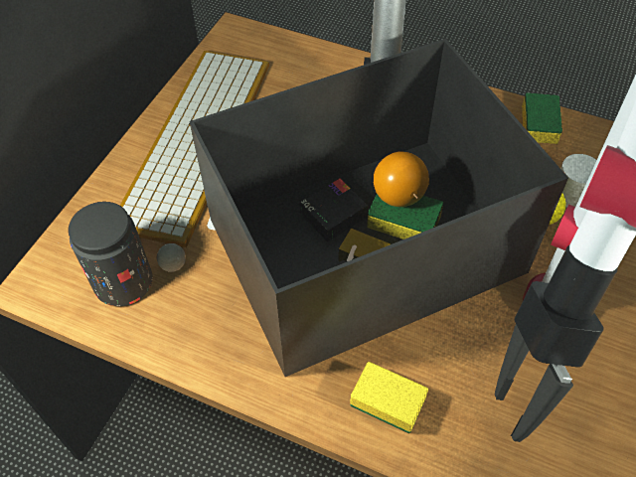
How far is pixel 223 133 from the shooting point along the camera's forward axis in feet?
3.286

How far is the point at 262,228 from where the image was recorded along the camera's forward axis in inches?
44.41

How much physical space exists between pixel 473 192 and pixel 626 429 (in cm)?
41.3

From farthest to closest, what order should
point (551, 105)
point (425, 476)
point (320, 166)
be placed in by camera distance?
point (551, 105) → point (320, 166) → point (425, 476)

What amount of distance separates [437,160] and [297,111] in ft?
0.966

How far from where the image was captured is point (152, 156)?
47.27 inches

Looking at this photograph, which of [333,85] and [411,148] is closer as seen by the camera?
[333,85]

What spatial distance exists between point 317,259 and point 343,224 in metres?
0.069

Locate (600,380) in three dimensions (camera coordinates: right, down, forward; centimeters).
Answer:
(38.6, 19.3, 97.6)

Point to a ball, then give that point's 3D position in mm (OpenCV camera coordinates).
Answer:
(171, 257), at (-216, 29, 1054)

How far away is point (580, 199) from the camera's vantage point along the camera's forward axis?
0.868 metres

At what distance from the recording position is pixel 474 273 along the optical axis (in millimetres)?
995

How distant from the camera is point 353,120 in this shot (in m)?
1.102

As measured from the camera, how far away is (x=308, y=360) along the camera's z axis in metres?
0.974

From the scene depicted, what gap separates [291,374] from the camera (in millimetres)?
984

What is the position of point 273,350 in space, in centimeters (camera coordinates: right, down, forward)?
(-6.1, 15.5, 99.1)

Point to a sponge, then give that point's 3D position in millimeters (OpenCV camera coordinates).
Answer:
(543,117), at (386, -207, 1224)

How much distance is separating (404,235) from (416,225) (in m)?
0.029
